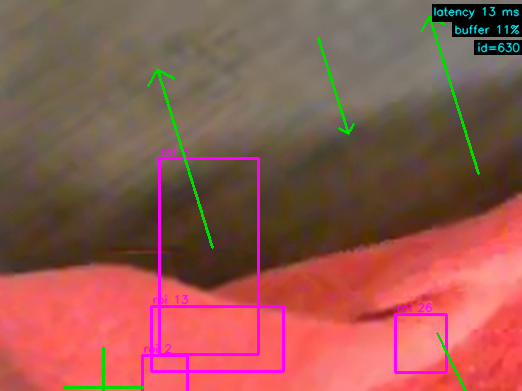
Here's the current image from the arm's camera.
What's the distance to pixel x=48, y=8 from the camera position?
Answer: 9.4 centimetres
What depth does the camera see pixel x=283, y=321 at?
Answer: 9.4 centimetres
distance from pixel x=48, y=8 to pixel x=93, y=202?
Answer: 2.5 centimetres
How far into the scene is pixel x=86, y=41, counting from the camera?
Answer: 9.5 centimetres
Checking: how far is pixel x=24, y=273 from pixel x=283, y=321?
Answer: 3.2 centimetres
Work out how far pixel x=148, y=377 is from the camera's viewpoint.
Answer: 9.1 centimetres
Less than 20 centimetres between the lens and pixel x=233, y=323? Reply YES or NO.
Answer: YES
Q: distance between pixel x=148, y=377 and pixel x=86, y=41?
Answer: 4.2 centimetres
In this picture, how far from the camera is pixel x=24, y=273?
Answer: 9.2 centimetres
